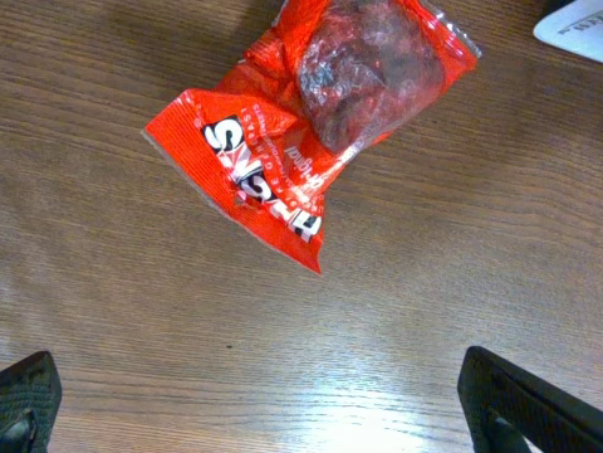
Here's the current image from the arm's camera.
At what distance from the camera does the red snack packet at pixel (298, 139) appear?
206 mm
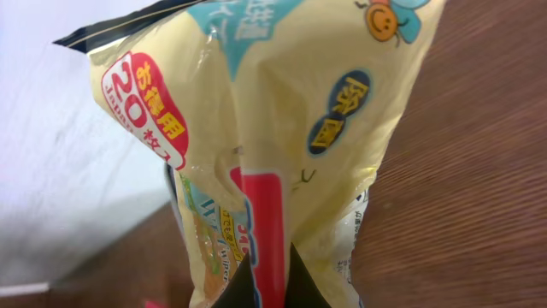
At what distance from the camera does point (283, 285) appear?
64 mm
